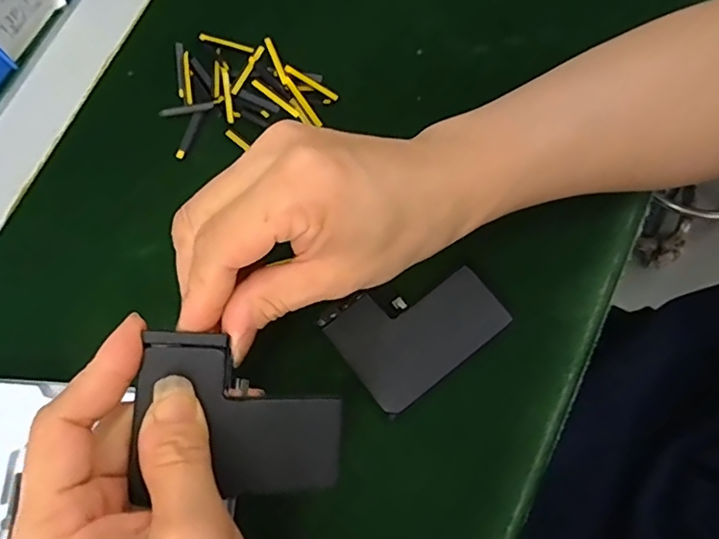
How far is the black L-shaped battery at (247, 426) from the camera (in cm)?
20.0
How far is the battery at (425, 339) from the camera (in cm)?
26.2
